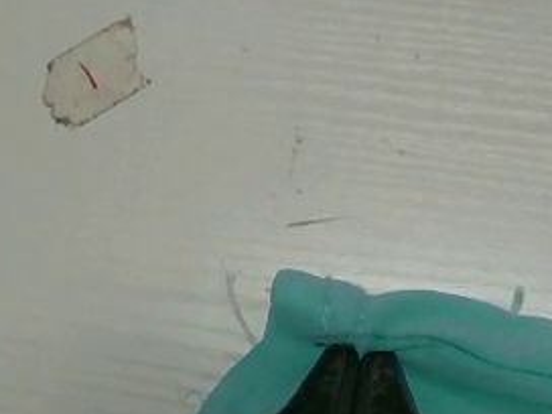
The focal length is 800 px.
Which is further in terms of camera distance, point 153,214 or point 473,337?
point 153,214

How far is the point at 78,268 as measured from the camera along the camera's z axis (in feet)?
0.675

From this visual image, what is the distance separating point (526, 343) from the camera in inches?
7.16

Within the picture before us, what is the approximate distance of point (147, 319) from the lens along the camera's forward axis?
7.87 inches

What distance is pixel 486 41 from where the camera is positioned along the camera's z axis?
0.680ft

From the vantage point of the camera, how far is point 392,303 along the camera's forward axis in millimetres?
190

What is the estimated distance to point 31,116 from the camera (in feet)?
0.716

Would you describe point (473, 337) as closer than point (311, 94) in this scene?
Yes

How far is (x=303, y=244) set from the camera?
0.200 meters

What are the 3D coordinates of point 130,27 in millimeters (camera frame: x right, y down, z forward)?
(-37, -47, 221)

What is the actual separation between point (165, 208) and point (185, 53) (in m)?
0.042

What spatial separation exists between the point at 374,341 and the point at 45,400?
0.265ft

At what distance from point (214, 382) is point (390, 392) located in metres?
0.087

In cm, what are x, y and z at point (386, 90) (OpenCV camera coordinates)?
(2.9, -3.0, 20.7)

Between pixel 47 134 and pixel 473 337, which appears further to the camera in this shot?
pixel 47 134

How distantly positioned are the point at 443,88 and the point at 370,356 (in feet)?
0.307

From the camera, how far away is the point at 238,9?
0.718ft

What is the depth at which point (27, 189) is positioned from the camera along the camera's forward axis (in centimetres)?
21.3

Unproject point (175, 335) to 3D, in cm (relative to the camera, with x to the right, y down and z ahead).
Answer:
(-2.4, 3.2, 19.8)

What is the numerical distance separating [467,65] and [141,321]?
105 millimetres
